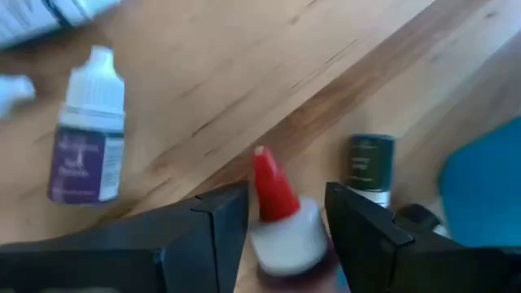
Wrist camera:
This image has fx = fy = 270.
The purple-labelled bottle seen at column 88, row 129 right of the gripper?
no

